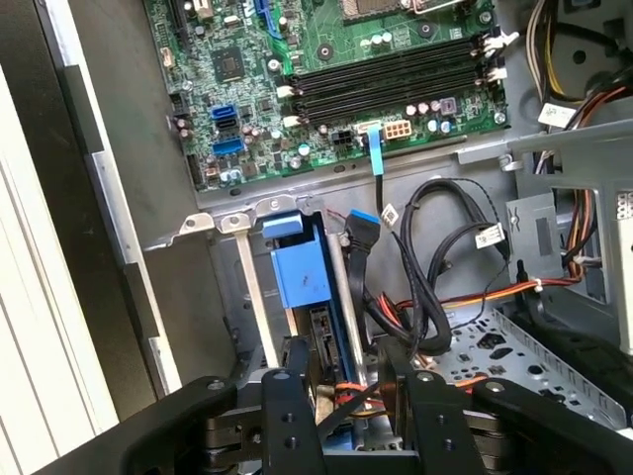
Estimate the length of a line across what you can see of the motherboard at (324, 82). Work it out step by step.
Real size ≈ 24.2 cm
Edges: (170, 96), (504, 67)
Size in the image = √((504 - 170)² + (96 - 67)²) = 335 px
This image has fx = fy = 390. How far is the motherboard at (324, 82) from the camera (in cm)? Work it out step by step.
Distance = focal length × real size / size in the image = 390 × 24.2 / 335 = 28.2 cm
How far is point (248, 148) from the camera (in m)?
0.30
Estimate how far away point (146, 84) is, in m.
0.25
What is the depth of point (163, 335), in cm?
16.5
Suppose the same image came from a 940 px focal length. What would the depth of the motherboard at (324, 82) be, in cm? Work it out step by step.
Distance = focal length × real size / size in the image = 940 × 24.2 / 335 = 67.9 cm
